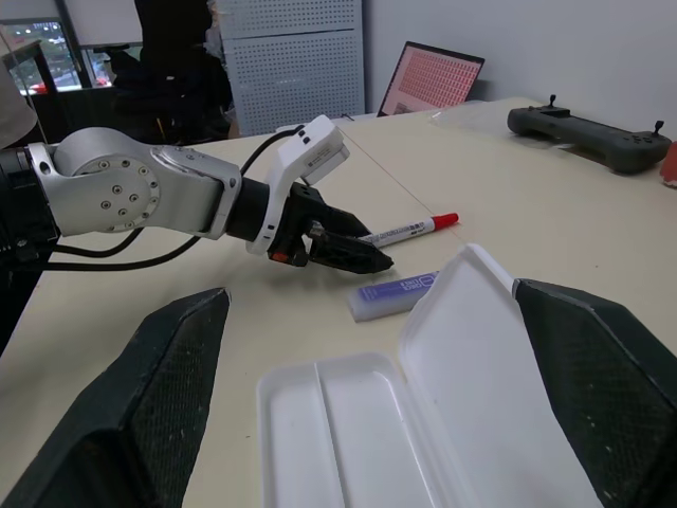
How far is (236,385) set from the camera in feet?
0.911

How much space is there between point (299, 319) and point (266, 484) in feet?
0.437

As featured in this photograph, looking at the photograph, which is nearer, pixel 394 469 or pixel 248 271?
pixel 394 469

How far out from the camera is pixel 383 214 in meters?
0.476

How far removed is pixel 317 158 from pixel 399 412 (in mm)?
179

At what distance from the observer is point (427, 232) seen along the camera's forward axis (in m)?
0.436

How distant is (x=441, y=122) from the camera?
754 millimetres

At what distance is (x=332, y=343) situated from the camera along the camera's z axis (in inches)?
12.18

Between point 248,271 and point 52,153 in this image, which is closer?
point 52,153

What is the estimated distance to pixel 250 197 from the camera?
0.311 metres

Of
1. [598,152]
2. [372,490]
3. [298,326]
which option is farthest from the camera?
[598,152]

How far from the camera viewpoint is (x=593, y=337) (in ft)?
0.235

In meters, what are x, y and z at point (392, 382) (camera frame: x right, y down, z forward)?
(0.039, 0.084, 0.271)

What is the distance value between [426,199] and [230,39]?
1130mm

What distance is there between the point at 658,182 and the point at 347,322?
1.536ft

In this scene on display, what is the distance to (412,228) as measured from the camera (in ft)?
1.387

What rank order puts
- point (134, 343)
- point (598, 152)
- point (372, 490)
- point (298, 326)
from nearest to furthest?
1. point (134, 343)
2. point (372, 490)
3. point (298, 326)
4. point (598, 152)

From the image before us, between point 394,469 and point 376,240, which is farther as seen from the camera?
point 376,240

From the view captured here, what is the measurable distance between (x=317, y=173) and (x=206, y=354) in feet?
0.783

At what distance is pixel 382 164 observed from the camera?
60.0cm

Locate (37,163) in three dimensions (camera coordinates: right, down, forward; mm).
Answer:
(-169, -52, 236)

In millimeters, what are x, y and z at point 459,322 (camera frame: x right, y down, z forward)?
(66, 36, 217)

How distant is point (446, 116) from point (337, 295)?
0.549m
